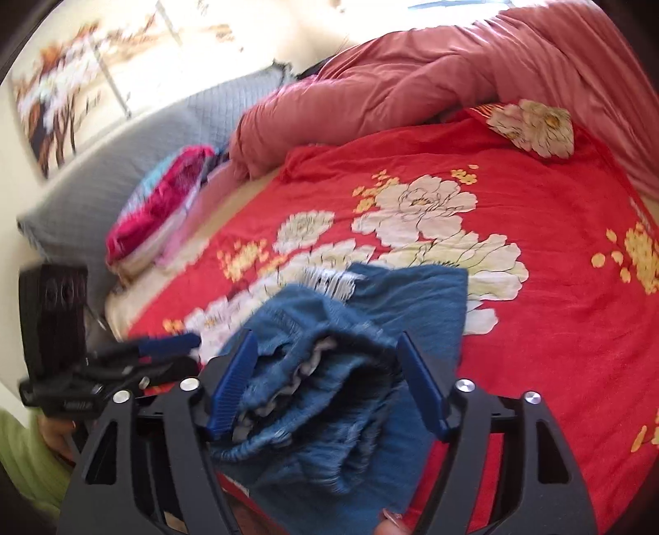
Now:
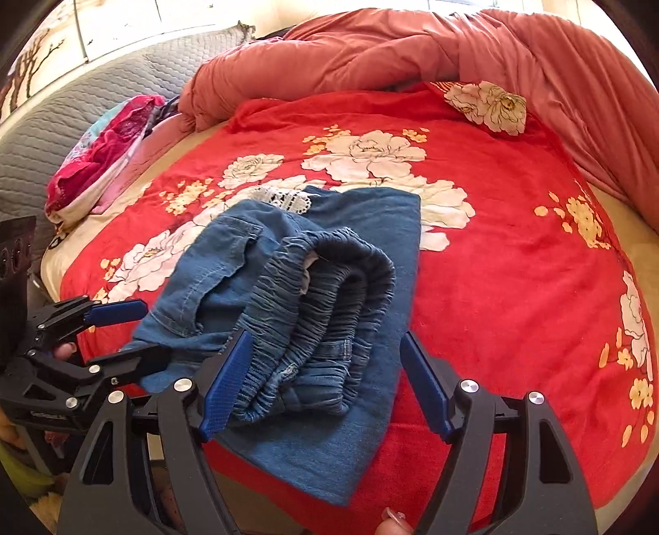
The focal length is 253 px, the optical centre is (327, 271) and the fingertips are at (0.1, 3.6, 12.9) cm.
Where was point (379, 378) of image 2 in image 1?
[396, 474]
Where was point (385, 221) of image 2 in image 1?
[426, 309]
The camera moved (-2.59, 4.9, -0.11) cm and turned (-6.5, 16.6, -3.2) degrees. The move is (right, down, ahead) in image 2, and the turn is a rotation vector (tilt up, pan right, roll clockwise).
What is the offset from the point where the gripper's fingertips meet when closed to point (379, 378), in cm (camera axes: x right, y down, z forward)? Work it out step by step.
Same point in image 1: (396, 474)
Lens distortion: too large to triangulate
Depth ≈ 12.8 cm
Right of the camera ≈ 2.8 cm
Down from the camera ≈ 5.9 cm
Offset = (right, down, depth) - fingertips = (2.8, 5.9, 12.8) - (0.1, 3.6, 12.9) = (2.7, 2.3, -0.1) cm
Is that point where the fingertips would close? no
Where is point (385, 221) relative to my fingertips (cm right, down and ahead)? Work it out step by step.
Same point in image 1: (426, 309)
Lens distortion: too large to triangulate
Depth ≈ 19.1 cm
Right of the camera ≈ 4.5 cm
Down from the camera ≈ -3.9 cm
Offset = (right, down, depth) - fingertips = (4.5, -3.9, 19.1) - (0.1, 3.6, 12.9) = (4.4, -7.5, 6.2) cm
Is that point where the fingertips would close? no
